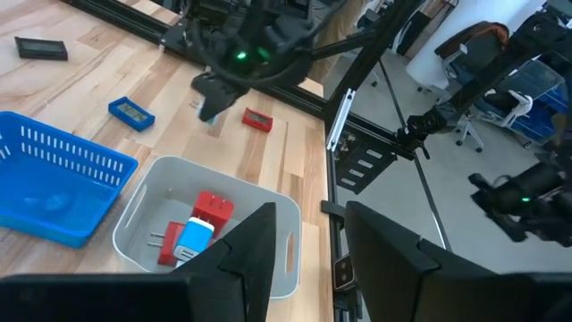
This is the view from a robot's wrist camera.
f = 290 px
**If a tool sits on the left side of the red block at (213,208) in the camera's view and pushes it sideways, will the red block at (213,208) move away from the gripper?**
no

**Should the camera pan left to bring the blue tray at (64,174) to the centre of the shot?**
yes

